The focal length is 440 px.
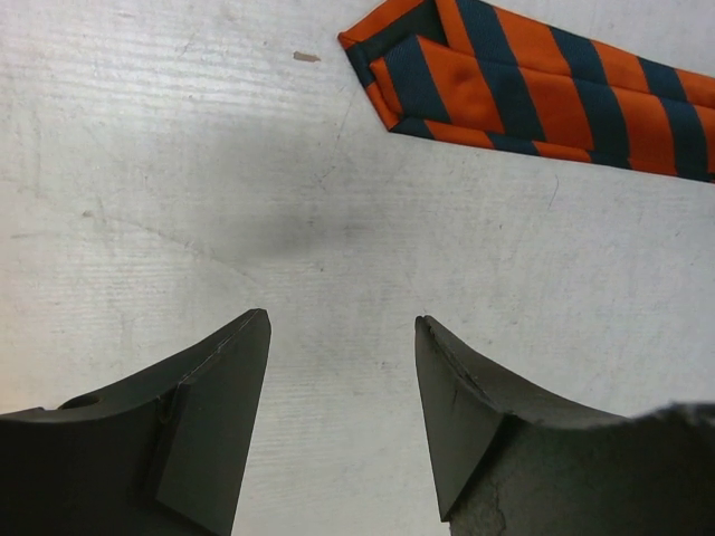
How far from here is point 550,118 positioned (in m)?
0.23

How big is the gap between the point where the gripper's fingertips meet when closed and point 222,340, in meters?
0.05

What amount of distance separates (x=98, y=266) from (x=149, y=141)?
6.4cm

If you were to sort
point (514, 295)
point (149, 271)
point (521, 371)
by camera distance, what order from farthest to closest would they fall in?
1. point (521, 371)
2. point (514, 295)
3. point (149, 271)

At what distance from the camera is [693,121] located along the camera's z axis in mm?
248

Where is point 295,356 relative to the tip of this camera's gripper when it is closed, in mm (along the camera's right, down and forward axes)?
(-29, 30, 99)

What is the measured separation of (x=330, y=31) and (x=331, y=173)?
0.211 feet

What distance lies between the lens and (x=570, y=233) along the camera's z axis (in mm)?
267

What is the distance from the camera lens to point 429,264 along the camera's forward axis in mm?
250

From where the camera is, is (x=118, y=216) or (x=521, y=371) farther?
(x=521, y=371)

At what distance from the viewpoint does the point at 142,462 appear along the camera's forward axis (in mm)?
65

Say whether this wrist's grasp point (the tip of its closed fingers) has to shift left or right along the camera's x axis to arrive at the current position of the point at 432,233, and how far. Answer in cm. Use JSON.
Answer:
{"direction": "right", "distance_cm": 4.8}

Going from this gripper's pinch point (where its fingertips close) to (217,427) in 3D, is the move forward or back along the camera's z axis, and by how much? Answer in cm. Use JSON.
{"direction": "back", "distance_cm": 5.0}

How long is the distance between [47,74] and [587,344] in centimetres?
33.6

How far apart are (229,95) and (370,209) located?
3.43 inches

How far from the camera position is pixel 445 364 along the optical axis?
0.330 feet

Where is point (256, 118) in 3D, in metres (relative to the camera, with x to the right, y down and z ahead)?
(-0.046, -0.072, 0.205)

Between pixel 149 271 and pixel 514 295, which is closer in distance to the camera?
pixel 149 271

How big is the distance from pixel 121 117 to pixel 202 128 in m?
0.03

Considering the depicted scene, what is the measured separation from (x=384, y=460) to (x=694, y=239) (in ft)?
0.83

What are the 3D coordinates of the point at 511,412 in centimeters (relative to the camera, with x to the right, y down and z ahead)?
(2.5, 2.2, 6.9)

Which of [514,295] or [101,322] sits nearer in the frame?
[101,322]

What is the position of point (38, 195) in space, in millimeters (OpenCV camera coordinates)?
(-141, -34, 193)

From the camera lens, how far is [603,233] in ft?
0.90

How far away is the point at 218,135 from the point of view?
0.20m

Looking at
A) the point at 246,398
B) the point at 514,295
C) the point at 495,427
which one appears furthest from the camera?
the point at 514,295

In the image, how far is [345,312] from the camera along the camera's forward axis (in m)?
0.25
